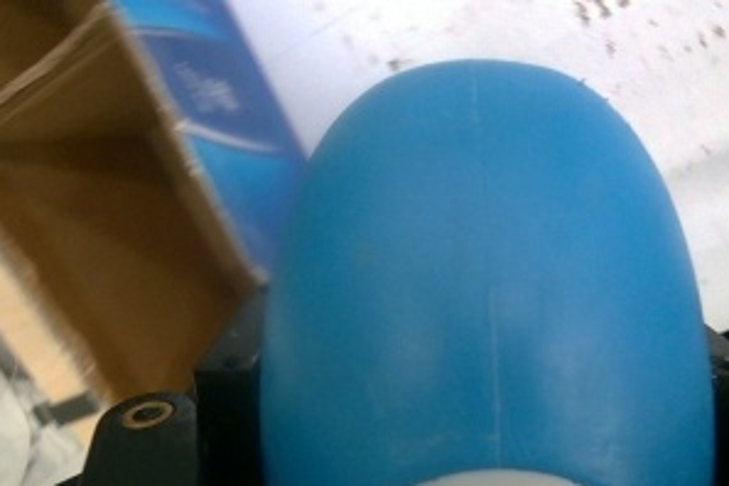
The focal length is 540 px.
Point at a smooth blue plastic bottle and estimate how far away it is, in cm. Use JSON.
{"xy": [484, 325], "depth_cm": 6.5}
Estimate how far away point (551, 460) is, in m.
0.060
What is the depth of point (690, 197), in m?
0.345
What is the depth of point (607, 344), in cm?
6.5
